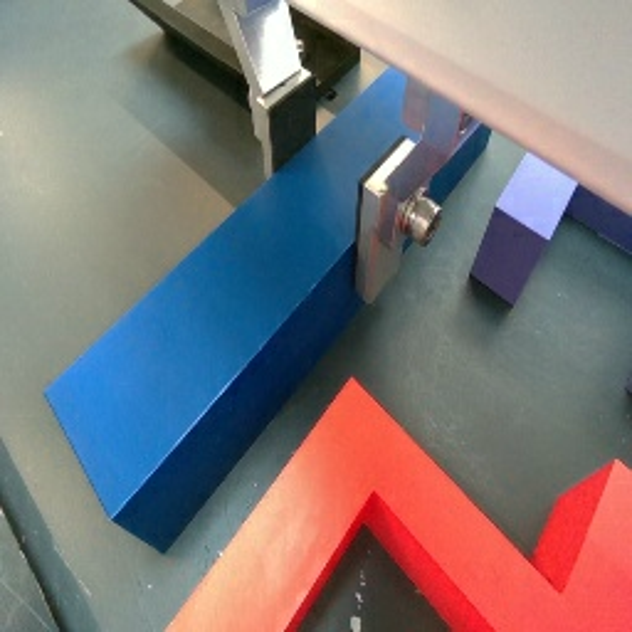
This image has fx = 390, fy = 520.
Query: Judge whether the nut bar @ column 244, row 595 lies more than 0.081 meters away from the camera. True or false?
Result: No nut bar visible.
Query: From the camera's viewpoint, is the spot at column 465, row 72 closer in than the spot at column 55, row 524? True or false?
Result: True.
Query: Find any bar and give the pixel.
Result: column 223, row 346
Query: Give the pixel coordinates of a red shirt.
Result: Red shirt not found.
